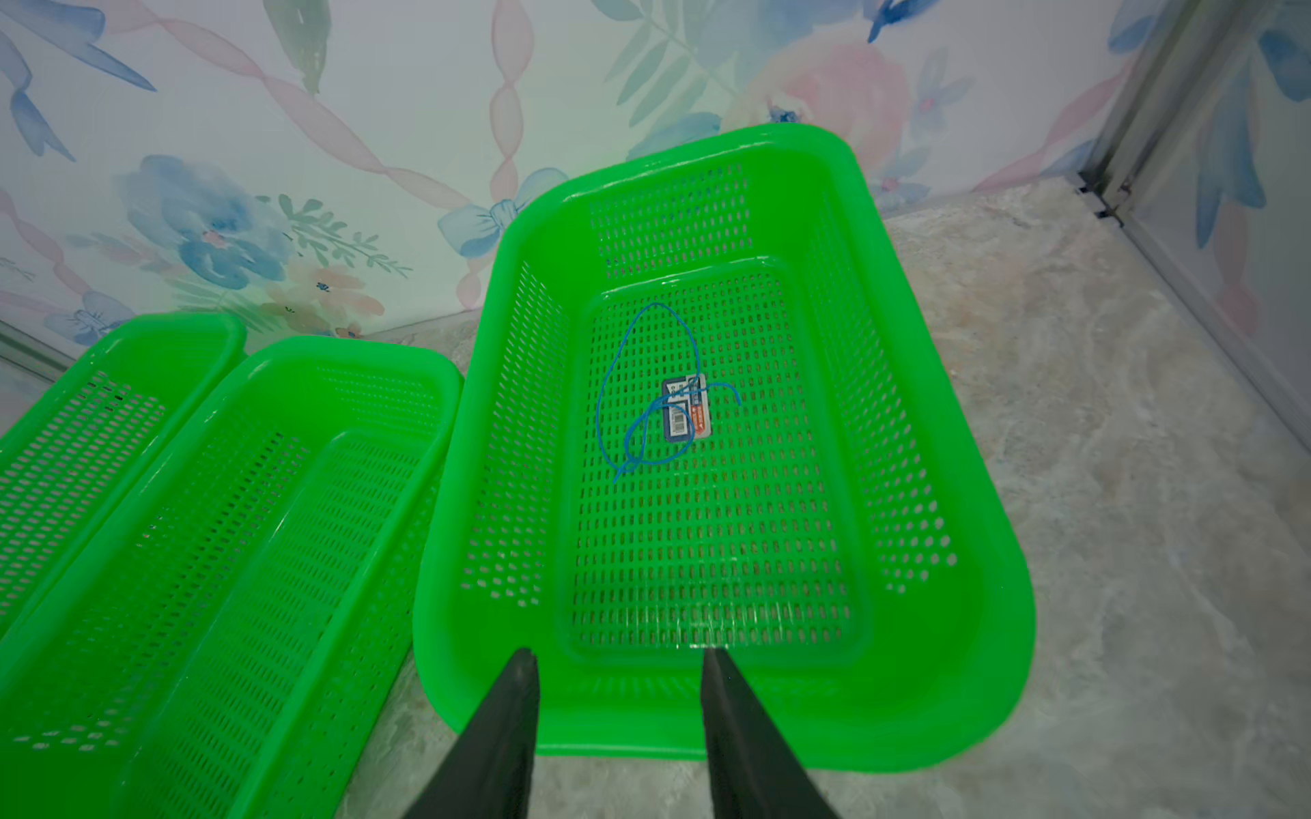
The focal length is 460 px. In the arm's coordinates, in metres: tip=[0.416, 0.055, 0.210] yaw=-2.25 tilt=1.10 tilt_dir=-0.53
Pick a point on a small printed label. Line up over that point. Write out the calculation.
Small printed label: pixel (694, 399)
Spot straight below the gripper: (730, 724)
Offset right in the image ≈ -0.004 m
Offset up in the image ≈ 0.201 m
Image right, in the arm's axes = (cos(yaw), sin(yaw)) = (cos(-2.25), sin(-2.25)) = (-0.628, -0.778)
Image up, in the arm's axes = (-sin(yaw), cos(yaw)) = (0.778, -0.628)
Move = offset right × image right + offset up × image up = -0.004 × (-0.628, -0.778) + 0.201 × (0.778, -0.628) = (0.159, -0.123) m
New position = tip + move = (0.416, 0.055) + (0.159, -0.123) = (0.575, -0.068) m
Length of the move = √(0.159² + (-0.123)²) = 0.201 m
Lined up already (within 0.02 m)? 0.201 ≥ 0.02, so no
